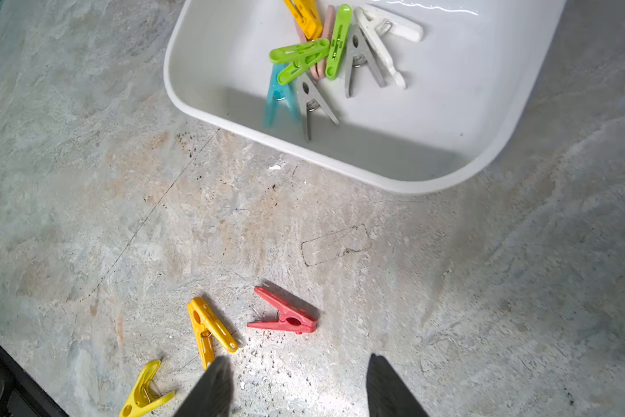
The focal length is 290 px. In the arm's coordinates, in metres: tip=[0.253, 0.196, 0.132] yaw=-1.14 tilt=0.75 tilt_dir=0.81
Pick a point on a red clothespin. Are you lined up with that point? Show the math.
Red clothespin: at (295, 321)
Going straight down, the gripper lands at: (350, 320)
Offset right in the picture: about -0.041 m
Offset up in the picture: about -0.002 m
Picture right, in the arm's axes = (cos(yaw), sin(yaw)) = (cos(-1.14), sin(-1.14)) = (0.418, -0.909)
Picture up, in the arm's axes = (-sin(yaw), cos(yaw)) = (0.909, 0.418)
Move = offset right * picture right + offset up * picture up = -0.041 * (0.418, -0.909) + (-0.002) * (0.909, 0.418) = (-0.019, 0.036) m
Target = tip + move = (0.253, 0.196) + (-0.019, 0.036) = (0.234, 0.232) m
Distance to move = sqrt((-0.019)^2 + 0.036^2) = 0.041 m
Lined up (within 0.02 m)? 0.041 >= 0.02, so no
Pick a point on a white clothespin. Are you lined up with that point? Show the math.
White clothespin: at (378, 21)
Going straight down, the gripper lands at: (350, 320)
Offset right in the picture: about 0.034 m
Offset up in the picture: about 0.219 m
Picture right, in the arm's axes = (cos(yaw), sin(yaw)) = (cos(-1.14), sin(-1.14)) = (0.418, -0.909)
Picture up, in the arm's axes = (-sin(yaw), cos(yaw)) = (0.909, 0.418)
Move = offset right * picture right + offset up * picture up = 0.034 * (0.418, -0.909) + 0.219 * (0.909, 0.418) = (0.213, 0.061) m
Target = tip + move = (0.253, 0.196) + (0.213, 0.061) = (0.466, 0.257) m
Distance to move = sqrt(0.213^2 + 0.061^2) = 0.222 m
Lined up (within 0.02 m)? 0.222 >= 0.02, so no
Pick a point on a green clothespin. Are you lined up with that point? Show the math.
Green clothespin: at (344, 12)
Going straight down, the gripper lands at: (350, 320)
Offset right in the picture: about 0.008 m, after correcting for the viewing angle (in raw pixels, the point is left of the landing spot)
Offset up in the picture: about 0.223 m
Picture right, in the arm's axes = (cos(yaw), sin(yaw)) = (cos(-1.14), sin(-1.14)) = (0.418, -0.909)
Picture up, in the arm's axes = (-sin(yaw), cos(yaw)) = (0.909, 0.418)
Move = offset right * picture right + offset up * picture up = 0.008 * (0.418, -0.909) + 0.223 * (0.909, 0.418) = (0.206, 0.086) m
Target = tip + move = (0.253, 0.196) + (0.206, 0.086) = (0.459, 0.282) m
Distance to move = sqrt(0.206^2 + 0.086^2) = 0.223 m
Lined up (within 0.02 m)? 0.223 >= 0.02, so no
